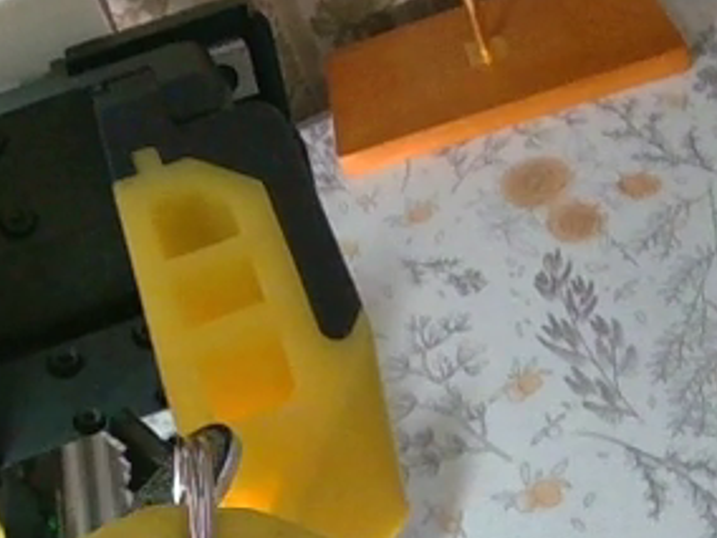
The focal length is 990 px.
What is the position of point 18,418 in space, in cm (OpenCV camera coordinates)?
(-6.0, 2.7, 17.1)

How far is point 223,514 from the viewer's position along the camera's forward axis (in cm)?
8.9

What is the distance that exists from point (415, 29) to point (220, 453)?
61.7cm

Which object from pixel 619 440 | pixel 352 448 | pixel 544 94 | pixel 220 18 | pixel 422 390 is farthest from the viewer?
pixel 544 94

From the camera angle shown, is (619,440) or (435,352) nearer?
(619,440)

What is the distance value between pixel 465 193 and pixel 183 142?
468 millimetres

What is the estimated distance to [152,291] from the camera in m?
0.122

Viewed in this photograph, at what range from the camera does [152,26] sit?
162 millimetres

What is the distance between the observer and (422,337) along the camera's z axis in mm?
533

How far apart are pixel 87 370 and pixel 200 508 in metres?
0.092

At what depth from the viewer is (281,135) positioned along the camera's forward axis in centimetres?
13.5

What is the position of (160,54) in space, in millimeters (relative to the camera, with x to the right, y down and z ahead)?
(-32, -35, 157)

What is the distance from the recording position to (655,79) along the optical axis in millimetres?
607

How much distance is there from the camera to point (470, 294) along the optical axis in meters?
0.543

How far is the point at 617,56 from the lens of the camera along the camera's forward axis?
60.6 cm

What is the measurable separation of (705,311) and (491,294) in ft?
0.335

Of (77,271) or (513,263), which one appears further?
(513,263)

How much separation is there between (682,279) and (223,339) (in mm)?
426

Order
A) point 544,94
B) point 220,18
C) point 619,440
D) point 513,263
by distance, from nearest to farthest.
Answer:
point 220,18 < point 619,440 < point 513,263 < point 544,94

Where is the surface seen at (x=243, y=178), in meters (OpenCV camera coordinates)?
(-0.015, -0.012, 0.132)

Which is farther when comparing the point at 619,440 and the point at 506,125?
the point at 506,125

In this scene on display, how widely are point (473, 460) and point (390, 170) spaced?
216 millimetres

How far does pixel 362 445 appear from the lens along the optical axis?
119mm
